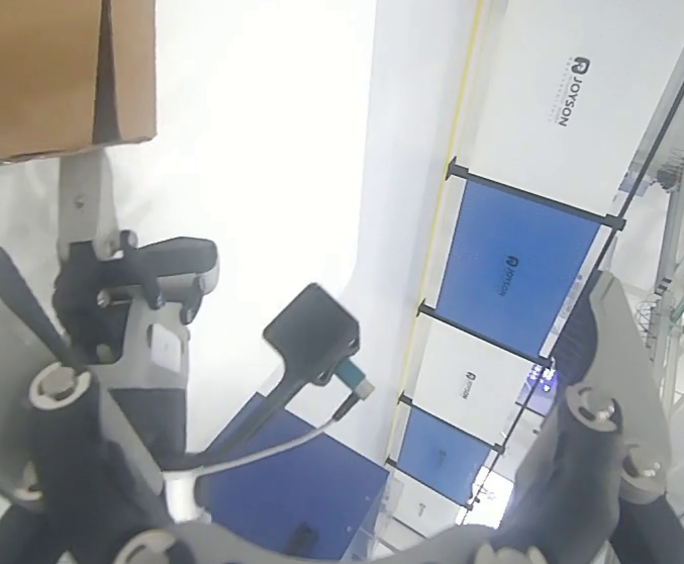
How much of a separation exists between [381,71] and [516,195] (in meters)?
1.703

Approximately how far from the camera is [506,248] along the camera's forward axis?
3670 millimetres

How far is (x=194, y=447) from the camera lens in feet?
1.933

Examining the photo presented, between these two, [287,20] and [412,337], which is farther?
[412,337]

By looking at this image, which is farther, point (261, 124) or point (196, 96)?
point (261, 124)

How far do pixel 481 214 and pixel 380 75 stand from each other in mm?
1818

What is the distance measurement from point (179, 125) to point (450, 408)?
515.1 cm

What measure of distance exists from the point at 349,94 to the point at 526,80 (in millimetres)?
2857

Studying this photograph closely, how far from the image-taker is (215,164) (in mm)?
404

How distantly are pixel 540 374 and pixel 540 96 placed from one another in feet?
8.007

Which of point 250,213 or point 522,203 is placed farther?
point 522,203

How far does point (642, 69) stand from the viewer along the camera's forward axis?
8.436ft

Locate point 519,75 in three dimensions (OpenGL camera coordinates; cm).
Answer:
(111.5, 129.2, -295.3)

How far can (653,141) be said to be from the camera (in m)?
2.829

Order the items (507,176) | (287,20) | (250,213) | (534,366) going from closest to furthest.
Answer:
(287,20) < (250,213) < (507,176) < (534,366)

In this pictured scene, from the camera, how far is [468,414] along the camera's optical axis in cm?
504.1

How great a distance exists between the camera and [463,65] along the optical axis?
9.899ft

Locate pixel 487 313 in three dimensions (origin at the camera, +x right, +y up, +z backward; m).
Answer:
(1.237, -0.267, -4.148)

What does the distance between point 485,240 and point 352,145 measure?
332.2 centimetres

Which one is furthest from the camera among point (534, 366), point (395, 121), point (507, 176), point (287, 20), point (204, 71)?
point (534, 366)

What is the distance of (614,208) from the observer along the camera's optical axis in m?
3.131

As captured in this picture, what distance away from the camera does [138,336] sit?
0.233 meters

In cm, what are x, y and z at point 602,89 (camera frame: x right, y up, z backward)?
(152.0, 111.8, -273.4)
